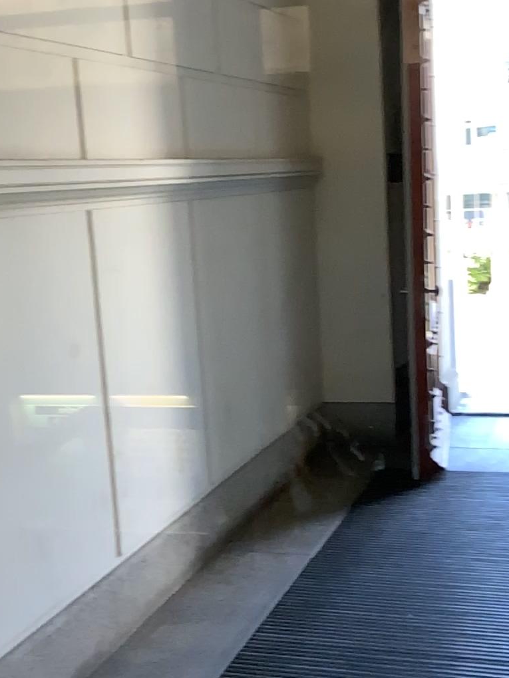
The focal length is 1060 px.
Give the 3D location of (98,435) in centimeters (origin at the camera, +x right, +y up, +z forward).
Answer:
(-58, -36, 405)

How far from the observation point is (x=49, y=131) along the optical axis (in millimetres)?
3714

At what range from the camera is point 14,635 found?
359cm

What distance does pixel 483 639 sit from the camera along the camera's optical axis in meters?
3.91

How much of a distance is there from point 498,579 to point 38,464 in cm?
202

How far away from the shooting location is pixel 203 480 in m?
4.88

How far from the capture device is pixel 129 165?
14.0 feet

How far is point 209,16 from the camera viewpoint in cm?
486

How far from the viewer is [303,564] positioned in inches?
188

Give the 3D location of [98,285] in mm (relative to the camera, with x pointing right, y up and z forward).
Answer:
(-576, 198, 4015)

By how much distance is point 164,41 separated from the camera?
4.46m

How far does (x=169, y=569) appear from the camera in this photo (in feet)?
14.8

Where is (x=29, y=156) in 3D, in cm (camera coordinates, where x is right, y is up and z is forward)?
(-75, 61, 360)
